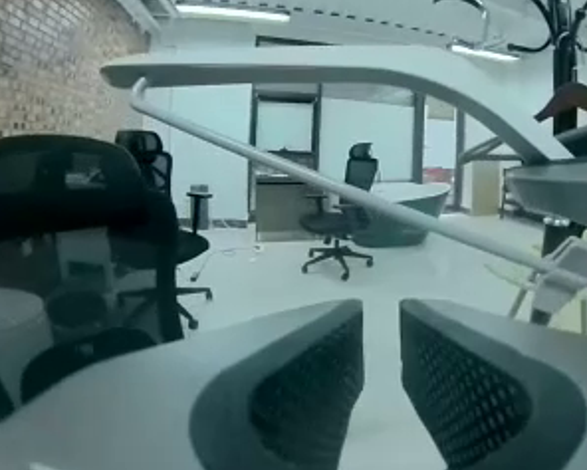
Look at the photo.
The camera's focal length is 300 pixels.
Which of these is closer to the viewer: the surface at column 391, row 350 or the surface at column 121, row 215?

the surface at column 121, row 215

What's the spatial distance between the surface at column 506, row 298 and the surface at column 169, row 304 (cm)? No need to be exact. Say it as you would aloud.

three hundred forty-two centimetres

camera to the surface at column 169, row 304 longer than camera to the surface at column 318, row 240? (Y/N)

N

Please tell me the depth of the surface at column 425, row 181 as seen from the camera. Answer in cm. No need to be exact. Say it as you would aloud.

six hundred ninety-eight centimetres

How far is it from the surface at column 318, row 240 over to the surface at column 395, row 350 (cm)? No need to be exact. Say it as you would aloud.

three hundred eighteen centimetres

